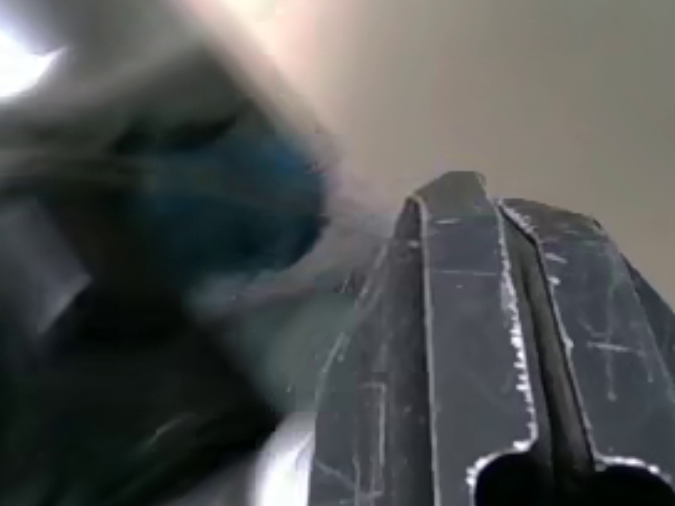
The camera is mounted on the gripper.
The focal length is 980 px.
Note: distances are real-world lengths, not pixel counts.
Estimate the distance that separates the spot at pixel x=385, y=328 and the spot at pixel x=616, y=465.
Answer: 1.9 cm
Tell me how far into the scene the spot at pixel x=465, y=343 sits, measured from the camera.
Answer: 6.6 cm
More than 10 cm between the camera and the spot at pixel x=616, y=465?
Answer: no
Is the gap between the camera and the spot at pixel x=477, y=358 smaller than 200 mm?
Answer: yes
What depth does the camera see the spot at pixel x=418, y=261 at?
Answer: 7.5 cm
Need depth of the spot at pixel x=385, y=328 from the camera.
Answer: 7.1 cm
